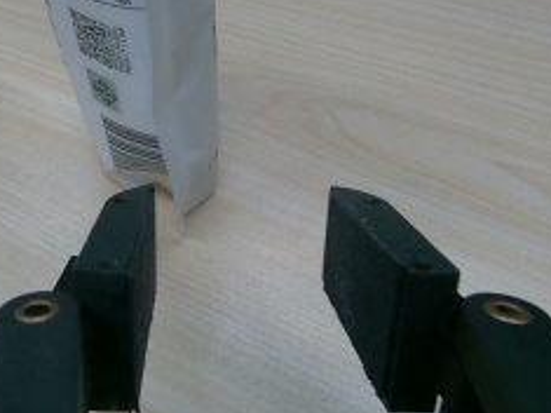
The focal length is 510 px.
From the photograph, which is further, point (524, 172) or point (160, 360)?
point (524, 172)

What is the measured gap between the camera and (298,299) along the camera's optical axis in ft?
0.570

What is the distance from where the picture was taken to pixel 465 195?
21.0 cm

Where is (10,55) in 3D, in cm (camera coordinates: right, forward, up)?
(-13.9, 24.8, 8.0)

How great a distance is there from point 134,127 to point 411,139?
0.411 ft

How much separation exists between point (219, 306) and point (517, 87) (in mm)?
180

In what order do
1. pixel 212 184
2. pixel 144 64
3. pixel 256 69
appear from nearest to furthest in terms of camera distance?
pixel 144 64, pixel 212 184, pixel 256 69

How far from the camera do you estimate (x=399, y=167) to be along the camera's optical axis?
216 mm

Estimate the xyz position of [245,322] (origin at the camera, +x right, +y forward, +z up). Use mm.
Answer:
(-10, 166, -37)

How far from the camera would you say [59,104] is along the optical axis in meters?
0.226

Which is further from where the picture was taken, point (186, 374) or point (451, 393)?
point (186, 374)

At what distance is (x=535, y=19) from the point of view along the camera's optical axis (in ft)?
0.974

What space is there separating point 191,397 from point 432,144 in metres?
0.145

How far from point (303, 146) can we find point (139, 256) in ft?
0.486

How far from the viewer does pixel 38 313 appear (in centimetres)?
6.7

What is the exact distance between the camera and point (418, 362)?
0.078 m

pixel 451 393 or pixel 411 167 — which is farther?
pixel 411 167

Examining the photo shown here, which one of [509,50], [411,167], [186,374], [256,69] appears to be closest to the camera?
[186,374]

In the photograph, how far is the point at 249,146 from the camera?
21.7cm

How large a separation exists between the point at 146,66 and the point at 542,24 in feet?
0.809

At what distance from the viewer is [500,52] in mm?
274

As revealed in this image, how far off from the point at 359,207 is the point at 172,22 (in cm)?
7.1

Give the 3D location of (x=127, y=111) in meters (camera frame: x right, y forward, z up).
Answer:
(-0.045, 0.149, 0.029)
